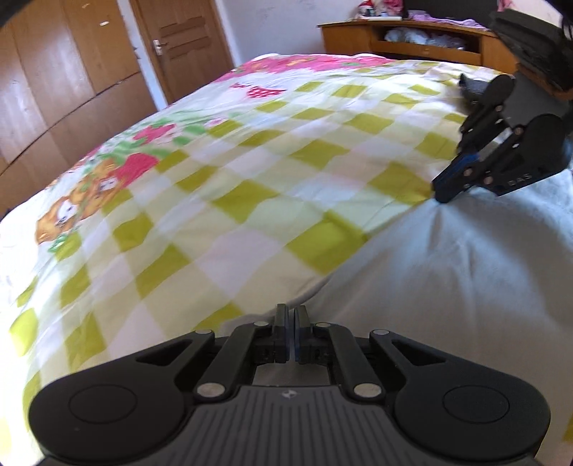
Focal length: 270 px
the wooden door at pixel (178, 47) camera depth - 1926 millimeters
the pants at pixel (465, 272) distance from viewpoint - 161 millimeters
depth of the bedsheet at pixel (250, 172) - 300 millimeters
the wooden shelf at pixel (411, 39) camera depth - 926 millimeters
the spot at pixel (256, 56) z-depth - 2257 millimeters
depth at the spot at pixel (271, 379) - 132 millimeters
